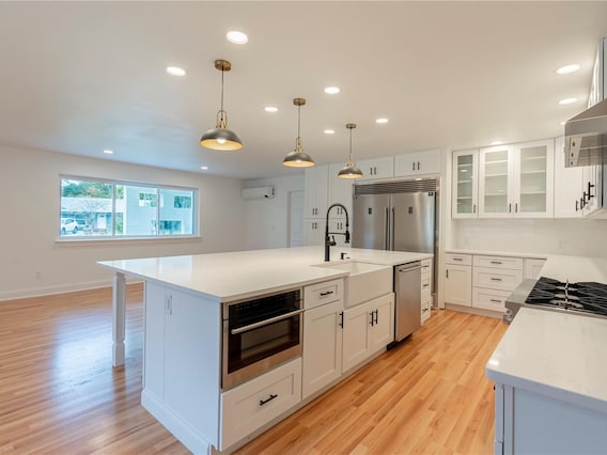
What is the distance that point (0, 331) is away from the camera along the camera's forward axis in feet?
12.1

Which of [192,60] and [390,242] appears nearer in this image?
[192,60]

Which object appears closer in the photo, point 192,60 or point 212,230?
point 192,60

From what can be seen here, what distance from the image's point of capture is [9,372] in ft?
8.89

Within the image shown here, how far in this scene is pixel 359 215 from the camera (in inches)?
214

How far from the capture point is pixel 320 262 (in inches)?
115

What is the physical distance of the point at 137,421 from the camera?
2050mm

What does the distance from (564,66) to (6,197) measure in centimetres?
715

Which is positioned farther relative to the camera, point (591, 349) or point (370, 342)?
point (370, 342)

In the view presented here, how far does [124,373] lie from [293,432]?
65.1 inches

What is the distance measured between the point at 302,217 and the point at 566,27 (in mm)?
6026

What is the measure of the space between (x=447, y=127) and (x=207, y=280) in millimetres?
3173

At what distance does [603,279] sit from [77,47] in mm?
3980

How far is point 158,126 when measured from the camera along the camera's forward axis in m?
3.84

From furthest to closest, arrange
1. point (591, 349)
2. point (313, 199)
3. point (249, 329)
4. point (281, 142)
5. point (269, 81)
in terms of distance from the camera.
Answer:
point (313, 199) > point (281, 142) > point (269, 81) > point (249, 329) > point (591, 349)

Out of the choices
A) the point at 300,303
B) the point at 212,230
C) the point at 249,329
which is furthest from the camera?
the point at 212,230

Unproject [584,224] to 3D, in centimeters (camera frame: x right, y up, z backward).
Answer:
(370, 3, -396)

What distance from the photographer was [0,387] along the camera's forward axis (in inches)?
97.4

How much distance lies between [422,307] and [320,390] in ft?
6.17

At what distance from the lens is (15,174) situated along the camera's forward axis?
17.0 ft

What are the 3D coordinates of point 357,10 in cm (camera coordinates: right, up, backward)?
(29, 117, -167)

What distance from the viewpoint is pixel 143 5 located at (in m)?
1.72

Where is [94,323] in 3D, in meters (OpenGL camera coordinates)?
(-2.58, -1.19, -4.01)
